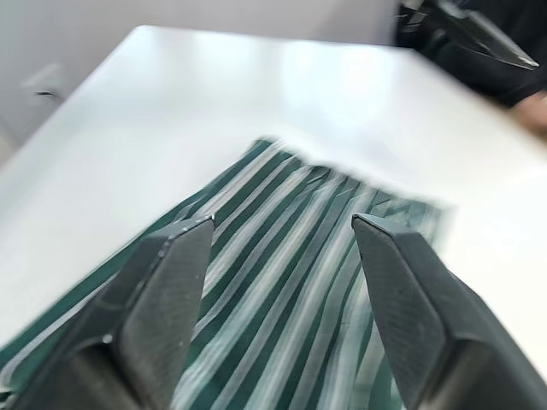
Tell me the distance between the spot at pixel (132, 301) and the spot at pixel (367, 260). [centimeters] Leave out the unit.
7.1
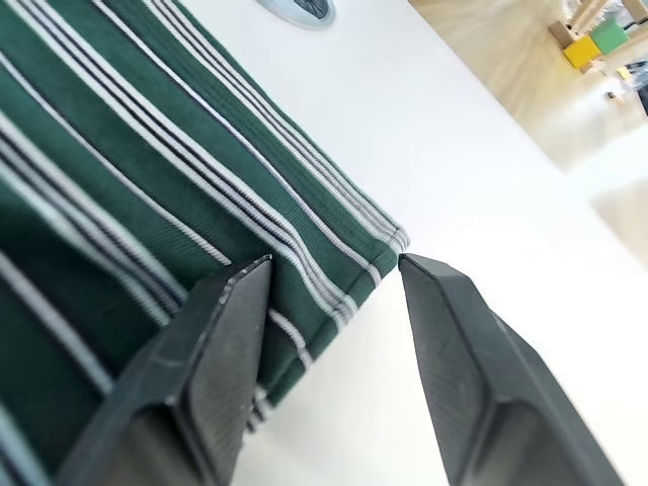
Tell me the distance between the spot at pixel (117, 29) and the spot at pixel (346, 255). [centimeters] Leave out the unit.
11.1
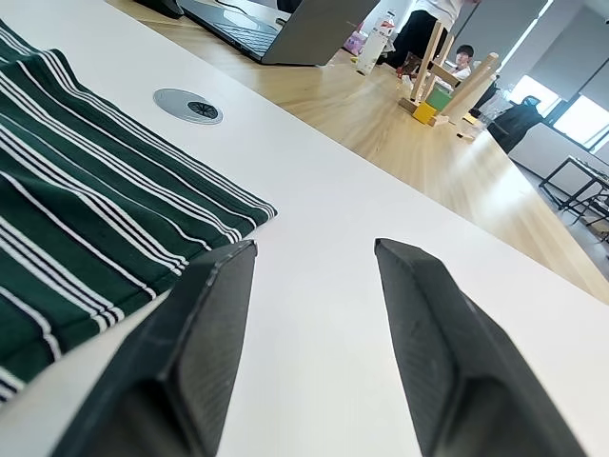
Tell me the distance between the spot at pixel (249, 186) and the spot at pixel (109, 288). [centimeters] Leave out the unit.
12.5
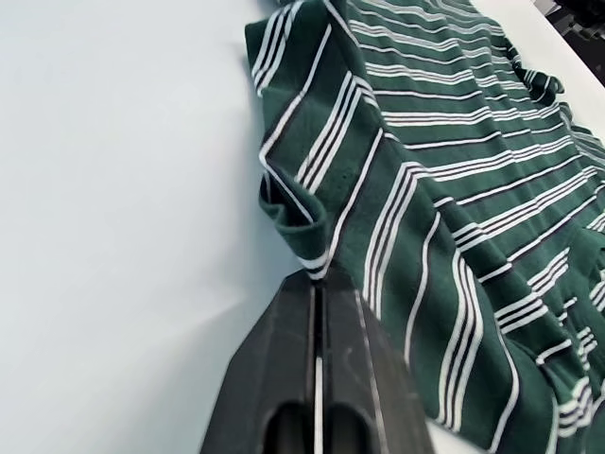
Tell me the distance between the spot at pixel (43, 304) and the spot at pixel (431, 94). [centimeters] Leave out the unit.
24.3
